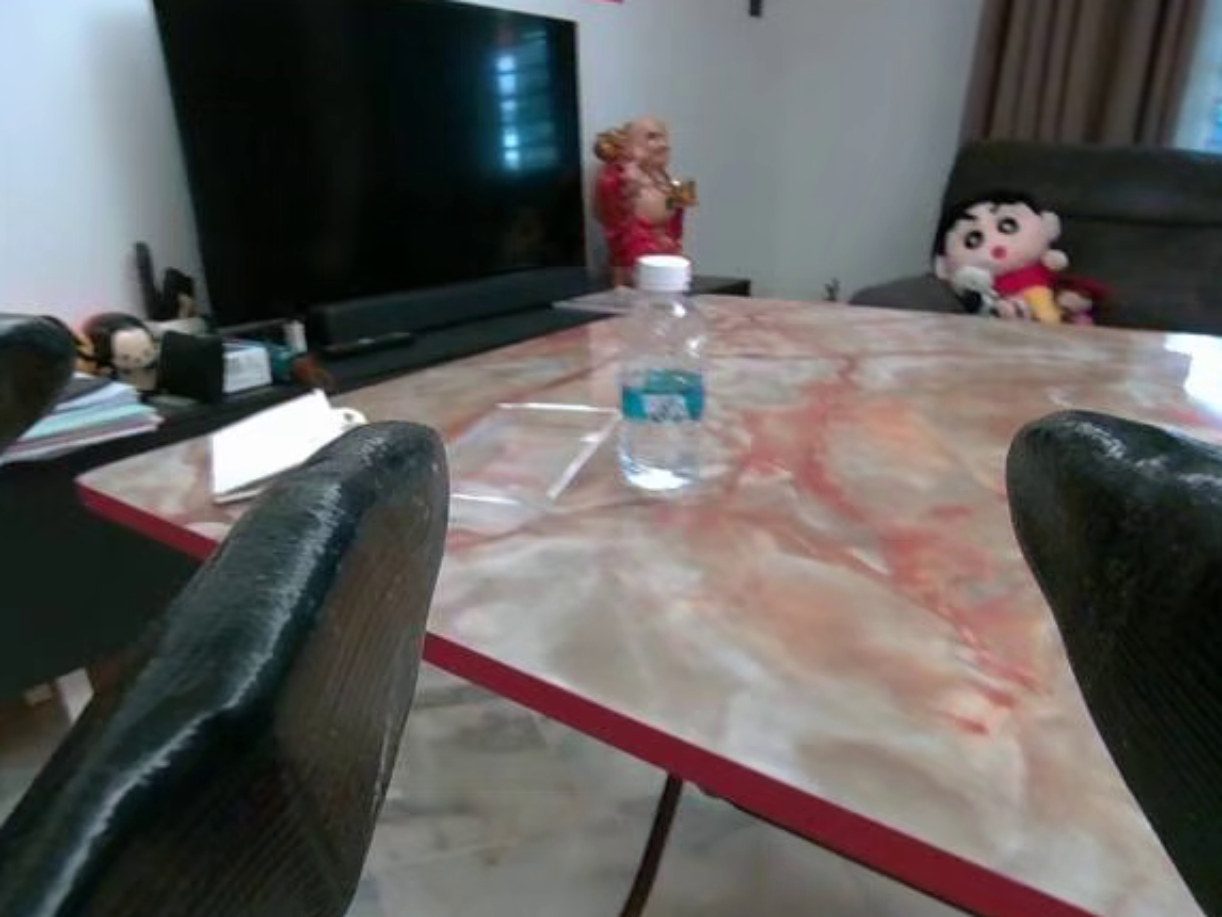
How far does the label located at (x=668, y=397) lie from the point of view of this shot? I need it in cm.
~49.5 centimeters

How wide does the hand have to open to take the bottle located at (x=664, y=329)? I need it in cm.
~4.7 centimeters

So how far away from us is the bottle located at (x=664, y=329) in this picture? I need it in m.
~0.487 meters

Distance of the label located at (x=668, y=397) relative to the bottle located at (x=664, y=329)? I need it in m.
~0.038 meters

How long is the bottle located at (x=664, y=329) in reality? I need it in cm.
~13.4 centimeters

